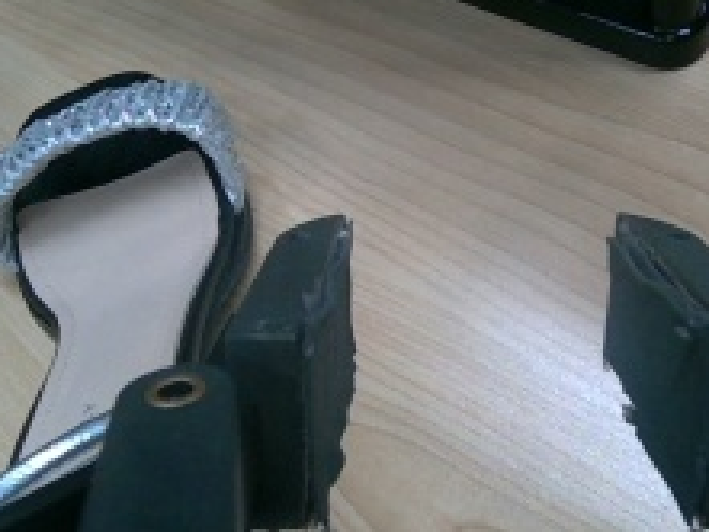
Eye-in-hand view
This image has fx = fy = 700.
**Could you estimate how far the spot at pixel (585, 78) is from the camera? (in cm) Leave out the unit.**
23

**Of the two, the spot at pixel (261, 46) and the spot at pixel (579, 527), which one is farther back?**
spot at pixel (261, 46)

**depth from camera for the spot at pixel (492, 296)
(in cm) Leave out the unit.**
20

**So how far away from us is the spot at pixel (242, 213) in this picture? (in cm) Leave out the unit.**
24

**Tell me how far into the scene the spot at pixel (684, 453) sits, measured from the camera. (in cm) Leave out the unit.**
8

